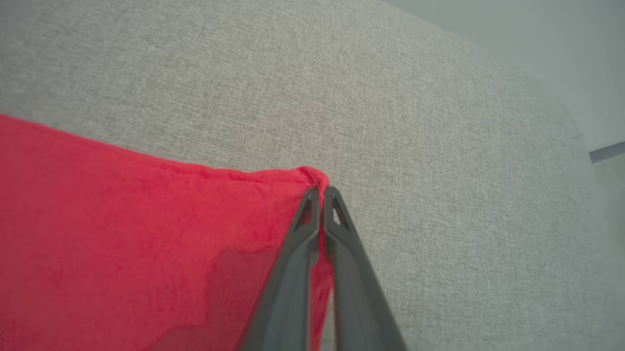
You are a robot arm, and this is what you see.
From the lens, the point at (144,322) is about 9.7 centimeters away.
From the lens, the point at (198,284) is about 10.6 centimeters away.
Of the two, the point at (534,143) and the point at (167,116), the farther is the point at (534,143).
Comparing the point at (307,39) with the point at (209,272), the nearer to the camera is the point at (209,272).
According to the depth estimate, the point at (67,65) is 12.0 centimeters from the camera.
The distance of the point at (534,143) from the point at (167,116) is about 30.1 centimeters.
